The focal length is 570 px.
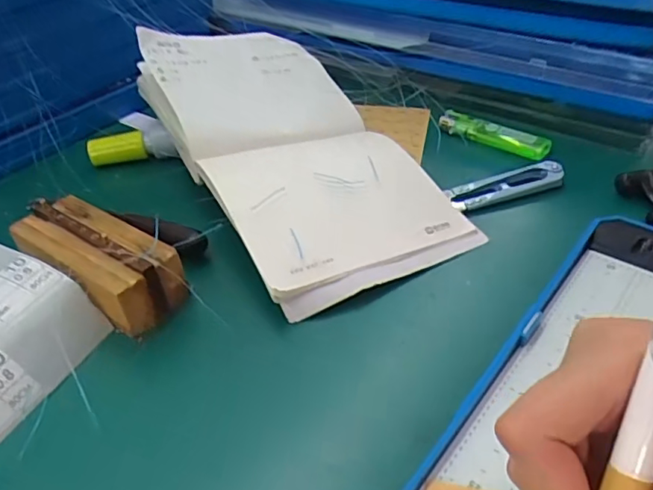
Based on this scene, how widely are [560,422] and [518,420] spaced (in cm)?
1.1

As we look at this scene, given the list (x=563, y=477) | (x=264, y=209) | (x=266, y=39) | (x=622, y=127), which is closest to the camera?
(x=563, y=477)

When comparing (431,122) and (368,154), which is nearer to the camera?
(368,154)

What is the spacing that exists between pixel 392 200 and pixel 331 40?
0.202 metres

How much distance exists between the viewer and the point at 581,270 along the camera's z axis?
0.292 meters

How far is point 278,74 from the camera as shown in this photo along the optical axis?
1.361 feet

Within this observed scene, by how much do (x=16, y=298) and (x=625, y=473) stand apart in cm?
24.8

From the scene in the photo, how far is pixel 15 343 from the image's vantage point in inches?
9.73

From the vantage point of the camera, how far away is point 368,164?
349 mm

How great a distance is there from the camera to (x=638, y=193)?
0.340 metres

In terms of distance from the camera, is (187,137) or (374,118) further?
(374,118)

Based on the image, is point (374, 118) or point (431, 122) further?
point (374, 118)

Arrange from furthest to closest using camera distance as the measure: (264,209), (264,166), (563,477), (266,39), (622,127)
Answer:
(266,39) → (622,127) → (264,166) → (264,209) → (563,477)

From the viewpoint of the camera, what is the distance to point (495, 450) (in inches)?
8.55

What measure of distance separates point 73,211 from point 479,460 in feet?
0.777

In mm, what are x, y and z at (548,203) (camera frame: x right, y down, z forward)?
(136, -25, 349)

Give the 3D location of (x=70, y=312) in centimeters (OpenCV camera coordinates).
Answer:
(-11.9, 3.2, 26.6)

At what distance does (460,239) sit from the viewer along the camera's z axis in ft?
1.043

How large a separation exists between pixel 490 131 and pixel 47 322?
30.1 cm

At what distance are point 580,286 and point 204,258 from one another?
0.658ft

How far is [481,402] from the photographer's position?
23.3cm

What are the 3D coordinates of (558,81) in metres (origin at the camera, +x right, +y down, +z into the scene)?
(0.158, -0.111, 0.387)

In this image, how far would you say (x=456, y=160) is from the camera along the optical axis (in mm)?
406
